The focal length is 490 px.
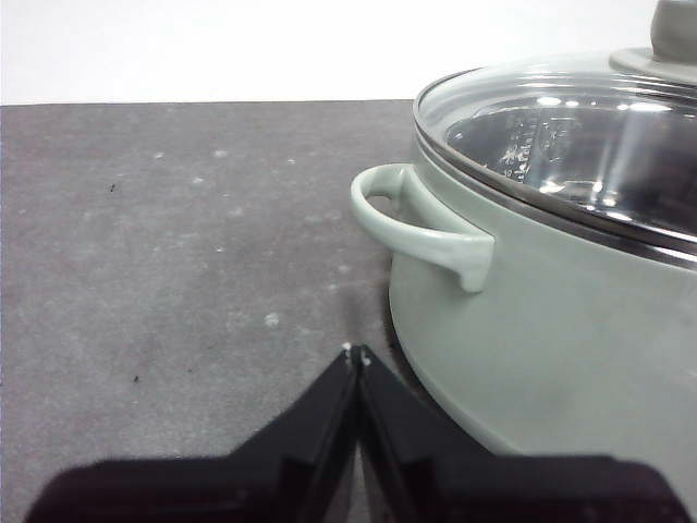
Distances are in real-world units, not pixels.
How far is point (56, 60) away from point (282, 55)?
30.7 centimetres

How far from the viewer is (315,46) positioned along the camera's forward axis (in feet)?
2.362

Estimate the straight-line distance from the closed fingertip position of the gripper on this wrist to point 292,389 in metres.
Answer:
0.157

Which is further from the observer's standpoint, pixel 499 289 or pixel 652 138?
pixel 652 138

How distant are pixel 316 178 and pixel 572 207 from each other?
0.381 m

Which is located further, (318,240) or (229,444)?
(318,240)

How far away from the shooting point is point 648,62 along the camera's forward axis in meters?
0.319

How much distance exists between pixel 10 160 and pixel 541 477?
0.634 metres

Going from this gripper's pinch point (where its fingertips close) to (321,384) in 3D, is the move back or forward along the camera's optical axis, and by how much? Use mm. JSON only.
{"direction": "back", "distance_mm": 27}

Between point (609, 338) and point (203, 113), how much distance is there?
638mm

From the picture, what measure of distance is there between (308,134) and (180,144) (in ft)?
0.503

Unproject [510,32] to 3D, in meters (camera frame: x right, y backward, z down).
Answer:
(0.233, -0.754, -0.349)

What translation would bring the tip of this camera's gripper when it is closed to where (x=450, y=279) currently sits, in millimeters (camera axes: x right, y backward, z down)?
(38, -70, -20)

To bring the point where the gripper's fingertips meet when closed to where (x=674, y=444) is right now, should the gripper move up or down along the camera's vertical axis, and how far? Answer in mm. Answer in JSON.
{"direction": "down", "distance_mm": 34}

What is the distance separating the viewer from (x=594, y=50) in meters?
0.790

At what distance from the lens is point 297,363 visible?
295 mm

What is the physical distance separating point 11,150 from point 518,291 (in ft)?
1.964

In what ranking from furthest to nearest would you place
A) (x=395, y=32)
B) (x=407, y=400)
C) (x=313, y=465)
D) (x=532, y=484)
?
1. (x=395, y=32)
2. (x=407, y=400)
3. (x=313, y=465)
4. (x=532, y=484)

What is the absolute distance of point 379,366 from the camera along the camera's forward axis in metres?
0.114

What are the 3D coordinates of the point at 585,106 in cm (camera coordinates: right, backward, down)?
(15.1, -32.8, -10.3)

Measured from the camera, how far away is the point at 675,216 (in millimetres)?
332

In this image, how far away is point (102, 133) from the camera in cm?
60.9

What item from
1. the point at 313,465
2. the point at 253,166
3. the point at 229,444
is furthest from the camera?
the point at 253,166

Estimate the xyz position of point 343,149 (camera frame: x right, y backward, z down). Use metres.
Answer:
(-0.015, -0.580, -0.132)

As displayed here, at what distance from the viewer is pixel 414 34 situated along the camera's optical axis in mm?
733

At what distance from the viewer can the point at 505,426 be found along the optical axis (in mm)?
207

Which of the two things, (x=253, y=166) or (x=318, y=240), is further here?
(x=253, y=166)
